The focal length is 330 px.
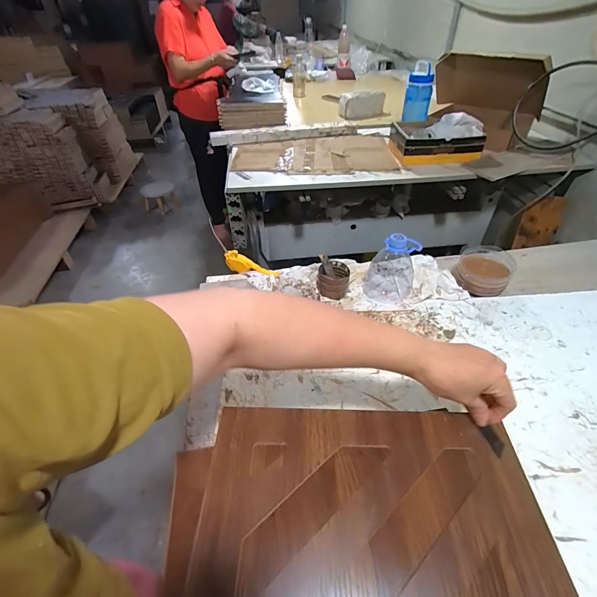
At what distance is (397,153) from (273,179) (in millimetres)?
550

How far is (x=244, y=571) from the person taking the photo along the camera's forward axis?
292 millimetres

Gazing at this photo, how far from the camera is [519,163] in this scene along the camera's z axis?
1235 mm

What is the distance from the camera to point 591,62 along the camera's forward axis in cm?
116.8

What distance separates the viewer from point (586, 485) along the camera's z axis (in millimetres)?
429

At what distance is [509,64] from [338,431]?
1.608m

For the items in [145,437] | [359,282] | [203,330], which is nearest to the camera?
[203,330]

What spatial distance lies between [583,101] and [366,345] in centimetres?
158.6

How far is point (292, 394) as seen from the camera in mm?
536

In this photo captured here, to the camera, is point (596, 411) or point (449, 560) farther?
point (596, 411)

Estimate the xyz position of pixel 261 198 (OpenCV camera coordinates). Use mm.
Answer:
(-178, -490, 1621)

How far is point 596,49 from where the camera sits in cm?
115.4

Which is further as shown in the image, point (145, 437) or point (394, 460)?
point (145, 437)

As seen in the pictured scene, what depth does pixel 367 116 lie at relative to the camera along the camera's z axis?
176.0cm

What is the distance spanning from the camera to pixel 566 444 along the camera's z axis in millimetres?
468

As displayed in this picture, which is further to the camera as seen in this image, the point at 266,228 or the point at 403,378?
the point at 266,228

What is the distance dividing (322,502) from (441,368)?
0.179 meters

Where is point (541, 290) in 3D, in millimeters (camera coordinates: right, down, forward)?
(514, -16, 701)

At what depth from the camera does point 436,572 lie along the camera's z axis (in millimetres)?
293

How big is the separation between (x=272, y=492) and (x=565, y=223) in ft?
5.361

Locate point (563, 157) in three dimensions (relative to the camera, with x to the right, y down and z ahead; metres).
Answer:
(1.024, -0.547, 1.285)

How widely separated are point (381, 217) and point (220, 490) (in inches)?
63.91

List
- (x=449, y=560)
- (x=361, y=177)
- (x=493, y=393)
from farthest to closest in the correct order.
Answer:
(x=361, y=177), (x=493, y=393), (x=449, y=560)
